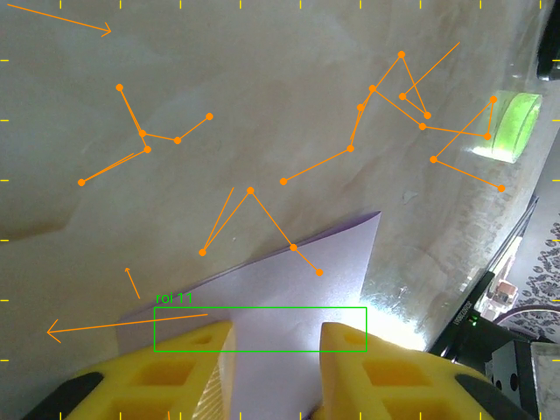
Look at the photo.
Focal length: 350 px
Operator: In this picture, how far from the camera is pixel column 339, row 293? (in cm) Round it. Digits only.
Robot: 14
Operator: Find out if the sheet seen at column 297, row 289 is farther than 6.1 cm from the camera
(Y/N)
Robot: Y
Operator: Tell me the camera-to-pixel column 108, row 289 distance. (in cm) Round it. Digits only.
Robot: 6
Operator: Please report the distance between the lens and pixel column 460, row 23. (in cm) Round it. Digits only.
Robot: 13
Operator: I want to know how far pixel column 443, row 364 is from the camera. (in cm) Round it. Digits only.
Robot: 7
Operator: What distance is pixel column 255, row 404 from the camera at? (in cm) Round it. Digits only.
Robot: 12
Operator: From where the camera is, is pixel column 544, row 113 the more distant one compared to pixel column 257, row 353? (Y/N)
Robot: Y
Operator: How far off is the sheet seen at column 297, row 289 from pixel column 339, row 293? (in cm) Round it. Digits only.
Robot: 3
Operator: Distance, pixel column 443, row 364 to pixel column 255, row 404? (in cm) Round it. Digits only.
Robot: 8
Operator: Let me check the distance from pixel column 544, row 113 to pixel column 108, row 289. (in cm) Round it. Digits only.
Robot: 41
